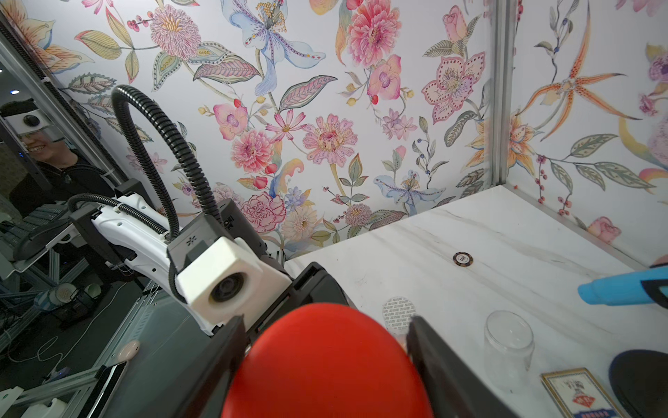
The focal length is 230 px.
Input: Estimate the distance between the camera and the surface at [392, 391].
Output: Approximately 74 mm
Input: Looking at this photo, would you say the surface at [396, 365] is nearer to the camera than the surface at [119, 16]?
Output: Yep
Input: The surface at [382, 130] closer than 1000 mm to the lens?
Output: Yep
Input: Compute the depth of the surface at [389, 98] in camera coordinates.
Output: Approximately 625 mm
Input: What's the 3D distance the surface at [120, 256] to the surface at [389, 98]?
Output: Approximately 636 mm
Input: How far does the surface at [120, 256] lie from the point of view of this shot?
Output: Approximately 320 mm
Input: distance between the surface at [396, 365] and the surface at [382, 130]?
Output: Approximately 646 mm
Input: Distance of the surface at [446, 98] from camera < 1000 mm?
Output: Yep
